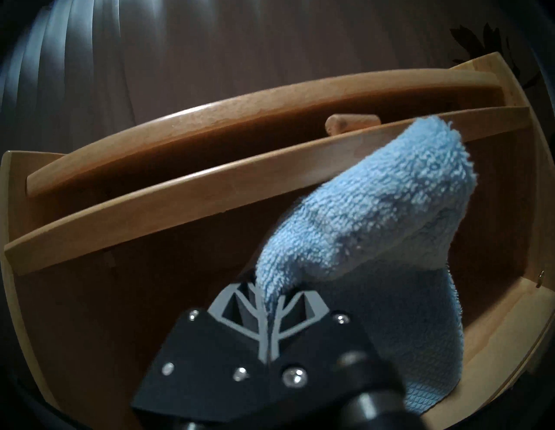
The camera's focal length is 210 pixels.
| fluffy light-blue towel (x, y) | (375, 216) |
